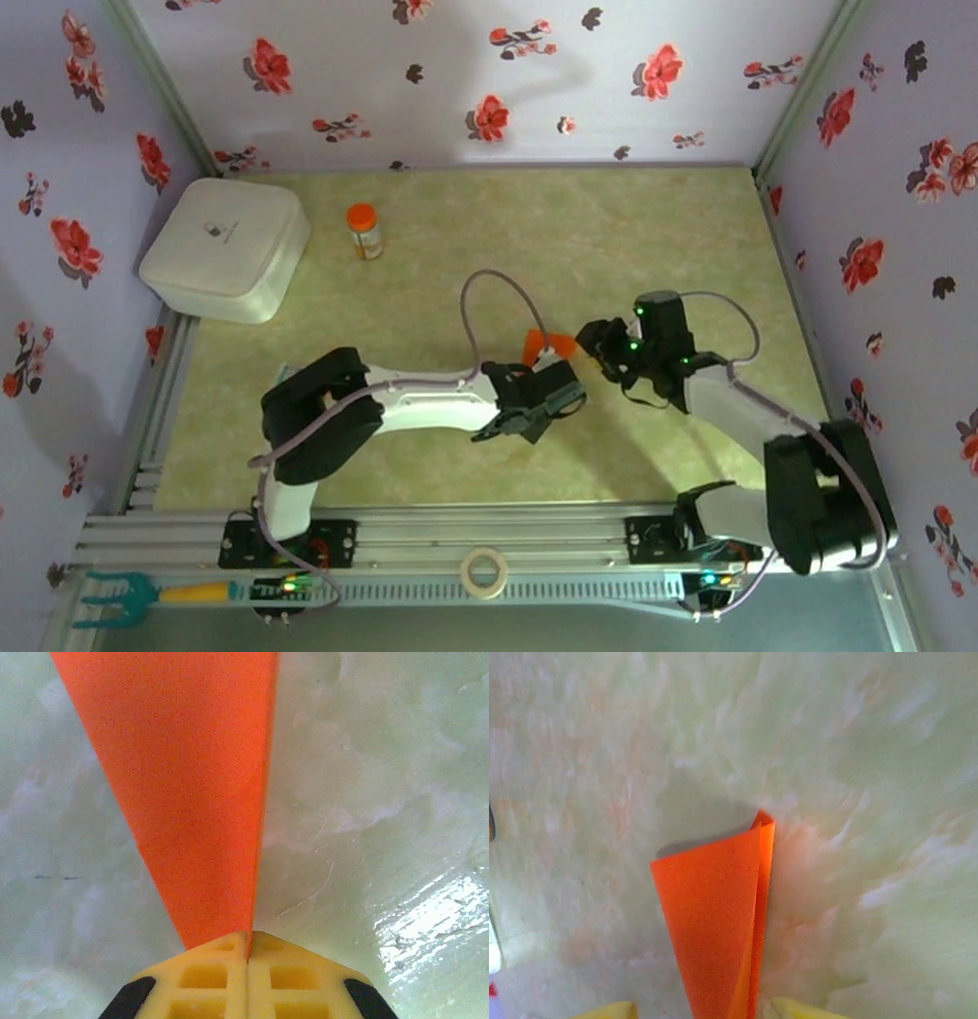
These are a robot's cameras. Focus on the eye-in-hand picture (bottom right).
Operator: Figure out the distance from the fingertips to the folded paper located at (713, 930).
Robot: 90 millimetres
